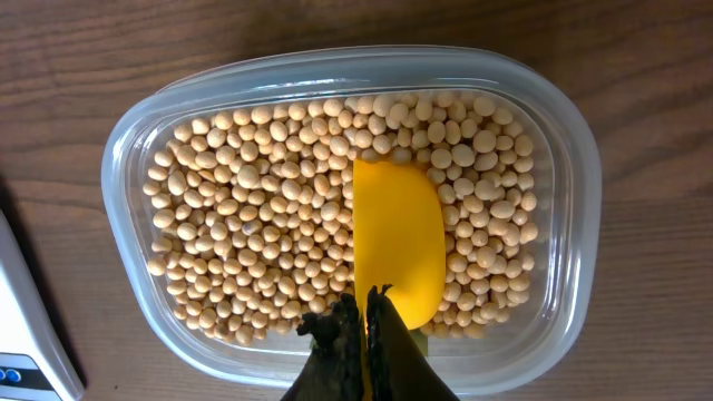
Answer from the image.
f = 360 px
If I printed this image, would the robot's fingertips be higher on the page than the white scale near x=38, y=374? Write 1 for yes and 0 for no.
1.
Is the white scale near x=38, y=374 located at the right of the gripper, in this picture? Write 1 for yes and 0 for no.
0
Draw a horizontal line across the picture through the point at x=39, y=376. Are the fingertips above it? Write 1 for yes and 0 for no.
1.
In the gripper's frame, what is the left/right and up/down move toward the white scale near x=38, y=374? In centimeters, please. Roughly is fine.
You'd move 23 cm left and 15 cm down.
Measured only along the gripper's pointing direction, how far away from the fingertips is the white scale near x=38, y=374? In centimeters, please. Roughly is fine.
Around 11 cm forward.
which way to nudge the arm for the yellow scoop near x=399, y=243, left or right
The yellow scoop near x=399, y=243? right.
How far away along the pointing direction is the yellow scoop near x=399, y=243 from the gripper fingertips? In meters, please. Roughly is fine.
That'd be 0.03 m.
